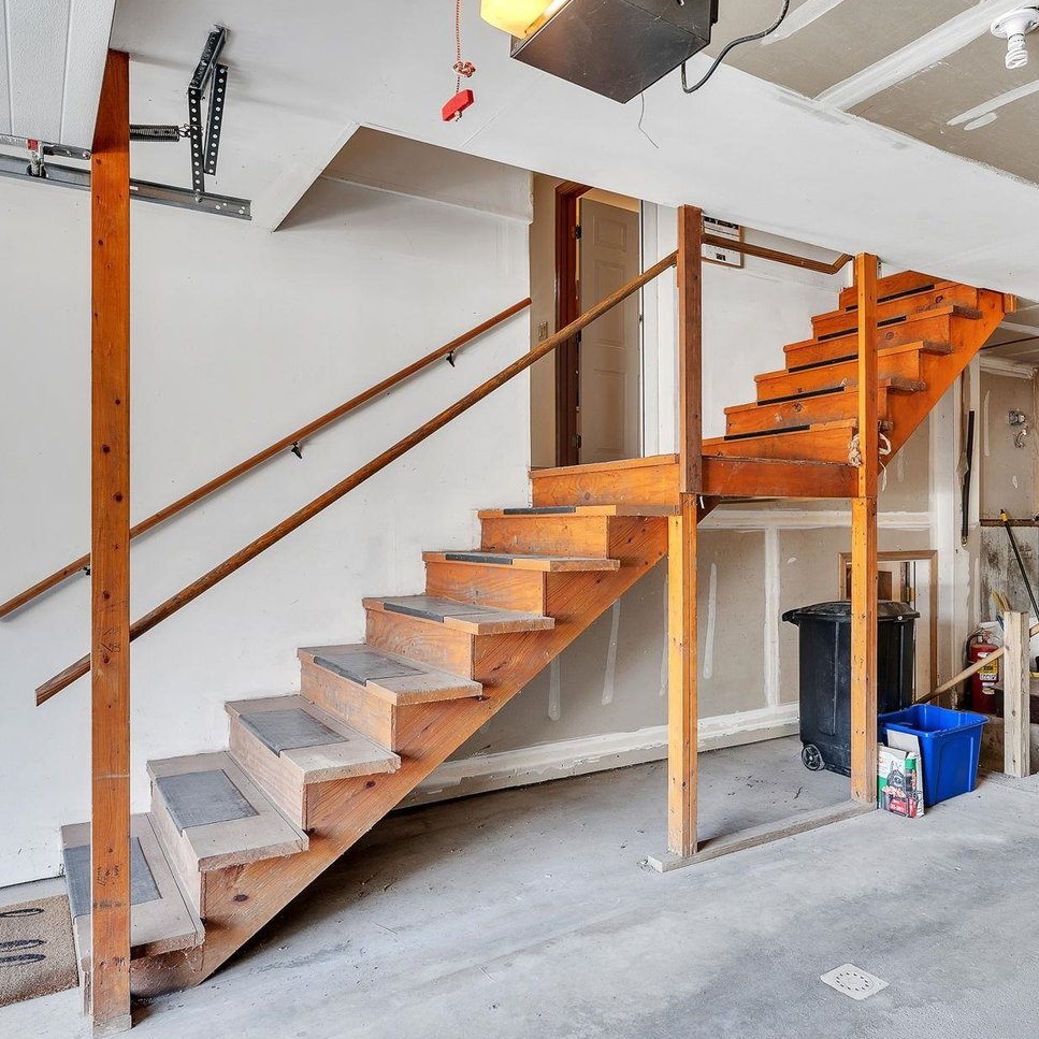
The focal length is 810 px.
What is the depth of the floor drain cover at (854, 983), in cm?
222.1
